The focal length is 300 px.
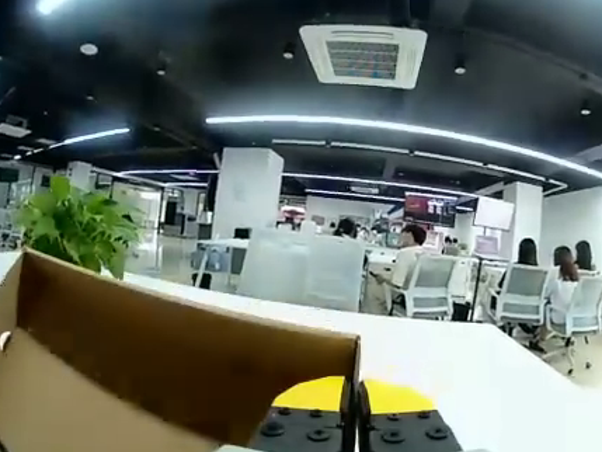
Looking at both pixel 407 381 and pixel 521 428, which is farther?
pixel 407 381

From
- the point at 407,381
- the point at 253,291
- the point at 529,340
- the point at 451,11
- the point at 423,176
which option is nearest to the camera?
the point at 407,381

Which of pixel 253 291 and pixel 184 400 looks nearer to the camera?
pixel 184 400

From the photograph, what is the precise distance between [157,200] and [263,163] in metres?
1.970

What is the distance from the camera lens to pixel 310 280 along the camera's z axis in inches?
41.49

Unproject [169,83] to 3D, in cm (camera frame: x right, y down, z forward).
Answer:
(-162.7, -170.4, 298.9)

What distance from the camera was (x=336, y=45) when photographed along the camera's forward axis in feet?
6.743

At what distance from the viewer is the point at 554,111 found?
2242mm

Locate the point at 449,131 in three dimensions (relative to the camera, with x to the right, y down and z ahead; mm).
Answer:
(1958, -1326, 3479)

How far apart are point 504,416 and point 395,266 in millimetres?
2327

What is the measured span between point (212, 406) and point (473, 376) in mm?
534

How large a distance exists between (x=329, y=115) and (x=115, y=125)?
11.461ft

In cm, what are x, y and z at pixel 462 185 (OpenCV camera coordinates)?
(281.1, -75.3, 461.4)

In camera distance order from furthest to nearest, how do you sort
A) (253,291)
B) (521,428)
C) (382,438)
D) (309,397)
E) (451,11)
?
(451,11)
(253,291)
(521,428)
(309,397)
(382,438)

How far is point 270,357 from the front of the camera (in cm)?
13.7

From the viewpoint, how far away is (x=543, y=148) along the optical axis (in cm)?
313.6

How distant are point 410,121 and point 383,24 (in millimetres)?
1926

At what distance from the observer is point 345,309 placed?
99.2cm

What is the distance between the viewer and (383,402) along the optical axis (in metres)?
0.083

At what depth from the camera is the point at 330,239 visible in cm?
110.0

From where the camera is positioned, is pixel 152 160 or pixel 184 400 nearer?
pixel 184 400

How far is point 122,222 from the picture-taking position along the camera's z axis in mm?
616

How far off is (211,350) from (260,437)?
0.094m
